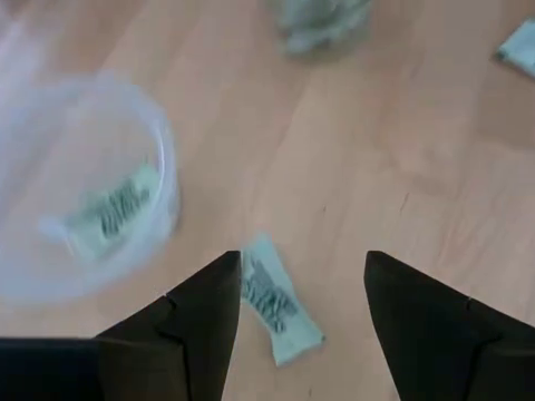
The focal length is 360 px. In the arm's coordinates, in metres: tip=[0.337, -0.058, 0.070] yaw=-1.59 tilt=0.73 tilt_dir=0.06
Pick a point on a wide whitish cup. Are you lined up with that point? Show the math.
Wide whitish cup: at (57, 191)
Where the gripper would land if lowered straight down: (291, 299)
Offset right in the image ≈ -0.137 m
Offset up in the image ≈ 0.063 m
Image right, in the arm's axes = (cos(yaw), sin(yaw)) = (cos(-1.59), sin(-1.59)) = (-0.019, -1.000)
Image up, in the arm's axes = (-sin(yaw), cos(yaw)) = (1.000, -0.019)
Move = offset right × image right + offset up × image up = -0.137 × (-0.019, -1.000) + 0.063 × (1.000, -0.019) = (0.066, 0.136) m
Goal = tip + move = (0.337, -0.058) + (0.066, 0.136) = (0.403, 0.078) m
Length of the move = √(0.066² + 0.136²) = 0.151 m
Lined up (within 0.02 m)? 0.151 ≥ 0.02, so no
